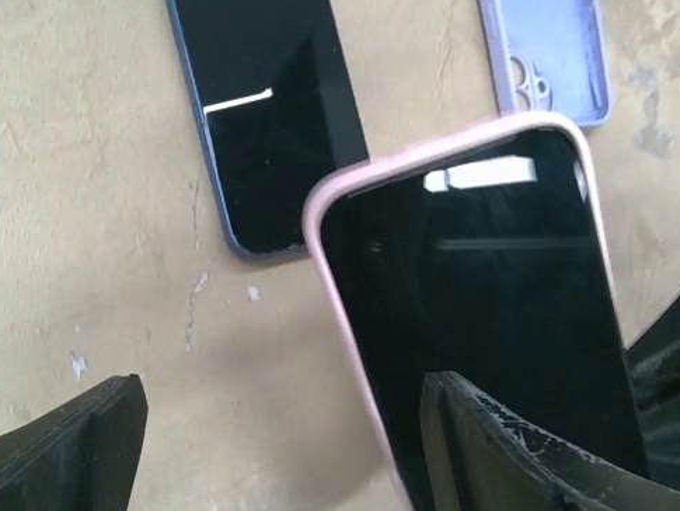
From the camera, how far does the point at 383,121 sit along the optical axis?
0.280 meters

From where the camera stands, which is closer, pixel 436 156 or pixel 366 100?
pixel 436 156

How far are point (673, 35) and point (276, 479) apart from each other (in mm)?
361

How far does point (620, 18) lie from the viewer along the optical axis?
0.368m

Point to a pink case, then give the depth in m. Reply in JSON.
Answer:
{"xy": [331, 244], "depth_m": 0.153}

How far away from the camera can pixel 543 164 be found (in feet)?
0.499

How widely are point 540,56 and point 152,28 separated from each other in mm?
202

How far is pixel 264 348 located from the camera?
0.240 meters

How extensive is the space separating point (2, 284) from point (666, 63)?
15.29 inches

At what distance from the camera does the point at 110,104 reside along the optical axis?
0.733 ft

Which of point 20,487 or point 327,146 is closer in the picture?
point 20,487

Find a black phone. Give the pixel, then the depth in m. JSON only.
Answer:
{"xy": [478, 306], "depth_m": 0.160}

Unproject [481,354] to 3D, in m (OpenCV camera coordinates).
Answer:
(0.038, 0.027, 0.163)

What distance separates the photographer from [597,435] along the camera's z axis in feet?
0.577

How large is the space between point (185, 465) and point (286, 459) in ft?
0.134

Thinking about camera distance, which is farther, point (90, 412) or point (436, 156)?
point (436, 156)

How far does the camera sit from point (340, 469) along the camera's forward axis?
9.78 inches

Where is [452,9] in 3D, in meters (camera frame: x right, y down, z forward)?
(0.055, -0.122, 0.307)

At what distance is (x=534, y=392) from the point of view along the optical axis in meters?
0.169
